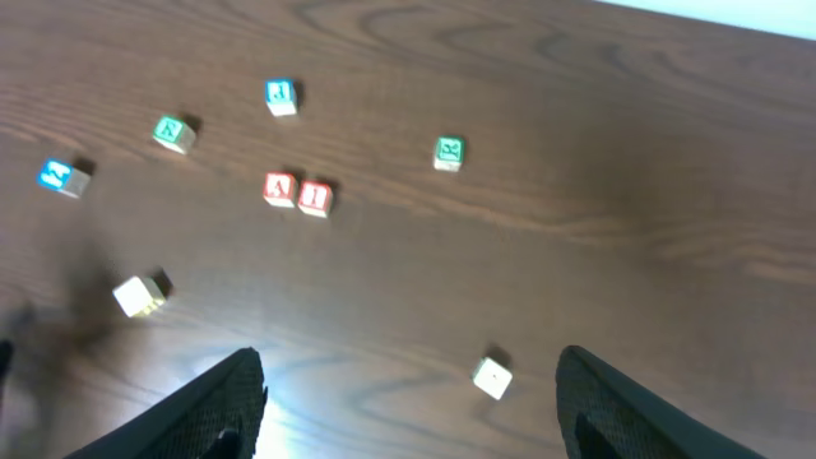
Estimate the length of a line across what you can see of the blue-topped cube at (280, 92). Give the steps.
True size ≈ 4.1 cm
Opposite edges: (279, 79), (283, 115)
Size in the image = √((283 - 279)² + (115 - 79)²) = 36 px
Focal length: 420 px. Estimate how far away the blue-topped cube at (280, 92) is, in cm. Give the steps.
Depth = focal length · true size / size in the image = 420 · 4.1 / 36 = 47.8 cm
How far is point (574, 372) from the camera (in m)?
0.09
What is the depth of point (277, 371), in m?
0.46
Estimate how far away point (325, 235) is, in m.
0.49
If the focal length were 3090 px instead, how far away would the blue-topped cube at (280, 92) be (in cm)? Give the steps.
Depth = focal length · true size / size in the image = 3090 · 4.1 / 36 = 351.9 cm
